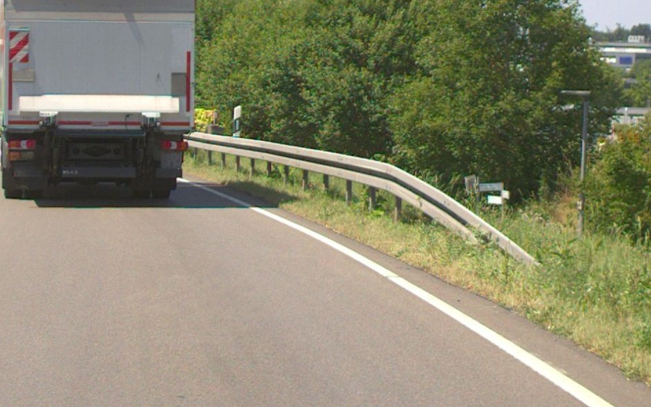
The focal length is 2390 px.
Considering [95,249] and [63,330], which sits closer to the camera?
[63,330]

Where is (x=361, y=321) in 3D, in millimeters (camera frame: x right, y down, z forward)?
(248, 818, 16719)

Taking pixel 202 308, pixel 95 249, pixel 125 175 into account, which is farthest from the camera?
pixel 125 175

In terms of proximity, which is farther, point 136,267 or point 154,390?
point 136,267

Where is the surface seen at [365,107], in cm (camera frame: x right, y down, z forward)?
(127, -300, 7552)

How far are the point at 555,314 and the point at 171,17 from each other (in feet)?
48.9

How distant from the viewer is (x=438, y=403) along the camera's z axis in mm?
12209

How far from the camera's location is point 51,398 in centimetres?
1221

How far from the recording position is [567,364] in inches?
558

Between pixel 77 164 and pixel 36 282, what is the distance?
454 inches

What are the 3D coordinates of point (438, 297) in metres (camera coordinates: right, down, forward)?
(0.88, 0.73, 18.73)

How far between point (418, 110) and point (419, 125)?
2.46 feet

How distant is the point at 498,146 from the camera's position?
7043 cm

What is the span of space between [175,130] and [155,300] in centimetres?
1283

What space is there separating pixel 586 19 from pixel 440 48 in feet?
15.4

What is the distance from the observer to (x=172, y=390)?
1273 cm

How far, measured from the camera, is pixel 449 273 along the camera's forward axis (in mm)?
20742

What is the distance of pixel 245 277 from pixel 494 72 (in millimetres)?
47030

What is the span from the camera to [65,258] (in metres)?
22.6

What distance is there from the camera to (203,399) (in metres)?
12.2

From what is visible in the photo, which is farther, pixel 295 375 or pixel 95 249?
pixel 95 249

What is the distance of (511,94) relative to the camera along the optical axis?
67256 mm

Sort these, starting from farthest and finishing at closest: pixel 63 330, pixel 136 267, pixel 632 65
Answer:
pixel 632 65
pixel 136 267
pixel 63 330
